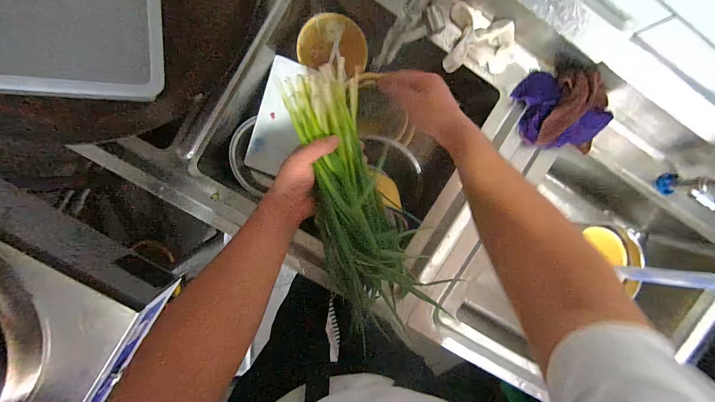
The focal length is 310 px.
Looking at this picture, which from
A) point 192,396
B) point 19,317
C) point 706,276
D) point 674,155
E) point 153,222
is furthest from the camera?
point 153,222

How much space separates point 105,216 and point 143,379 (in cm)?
56.1

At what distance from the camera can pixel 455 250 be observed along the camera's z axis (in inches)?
23.30

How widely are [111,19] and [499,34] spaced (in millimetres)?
761

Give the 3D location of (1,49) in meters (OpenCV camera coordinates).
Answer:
(-0.559, -0.238, 0.487)

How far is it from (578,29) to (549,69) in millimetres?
104

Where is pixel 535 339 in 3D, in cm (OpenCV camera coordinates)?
(19.7, 15.4, 34.5)

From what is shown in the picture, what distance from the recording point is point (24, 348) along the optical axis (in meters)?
0.552

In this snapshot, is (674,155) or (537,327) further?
(674,155)

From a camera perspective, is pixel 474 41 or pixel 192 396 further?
pixel 474 41

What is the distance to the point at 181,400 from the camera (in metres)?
0.321

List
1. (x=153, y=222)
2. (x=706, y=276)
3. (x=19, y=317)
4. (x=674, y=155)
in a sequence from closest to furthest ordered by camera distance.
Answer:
1. (x=706, y=276)
2. (x=19, y=317)
3. (x=674, y=155)
4. (x=153, y=222)

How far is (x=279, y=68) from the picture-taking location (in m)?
0.606

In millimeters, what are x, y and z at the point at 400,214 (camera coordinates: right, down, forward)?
(67, 20, 486)

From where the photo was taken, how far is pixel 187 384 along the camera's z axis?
1.078ft

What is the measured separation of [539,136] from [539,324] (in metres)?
0.347

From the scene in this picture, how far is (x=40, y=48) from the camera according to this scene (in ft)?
1.786

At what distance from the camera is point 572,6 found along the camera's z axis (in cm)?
45.0

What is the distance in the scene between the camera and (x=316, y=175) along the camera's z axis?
41.9cm

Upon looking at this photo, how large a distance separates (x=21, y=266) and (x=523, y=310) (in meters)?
0.808

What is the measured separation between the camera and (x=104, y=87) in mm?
649

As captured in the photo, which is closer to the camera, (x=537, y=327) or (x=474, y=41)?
(x=537, y=327)

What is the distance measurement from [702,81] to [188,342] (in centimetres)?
80.5
